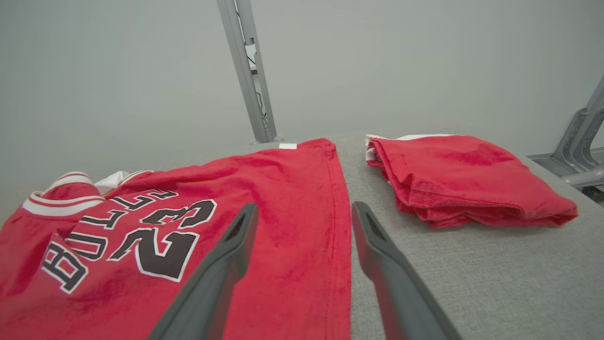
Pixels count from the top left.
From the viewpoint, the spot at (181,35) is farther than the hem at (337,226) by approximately 13 in.
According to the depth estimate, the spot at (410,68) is 24 in from the camera.
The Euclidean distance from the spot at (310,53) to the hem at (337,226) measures 21 in.
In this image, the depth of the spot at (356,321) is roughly 6 in.
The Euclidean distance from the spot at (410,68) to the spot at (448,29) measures 5 in.
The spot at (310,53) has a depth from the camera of 23 in.
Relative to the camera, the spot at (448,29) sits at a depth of 22 in.
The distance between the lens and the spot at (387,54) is 23 in.
